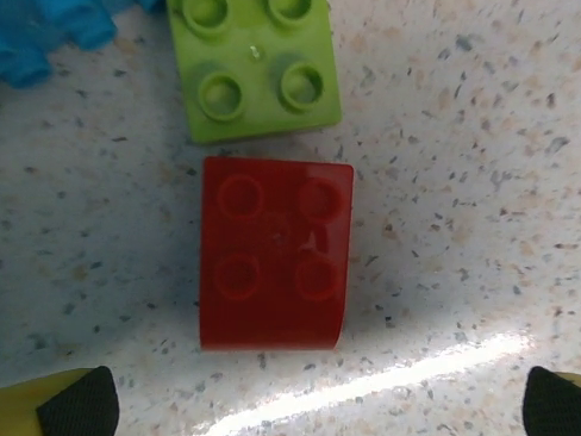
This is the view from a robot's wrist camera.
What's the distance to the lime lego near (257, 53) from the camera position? Maybe 9.3 centimetres.
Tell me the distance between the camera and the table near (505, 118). I'd estimate 12.1 centimetres.
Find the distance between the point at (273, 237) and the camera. About 9.7 centimetres from the camera.
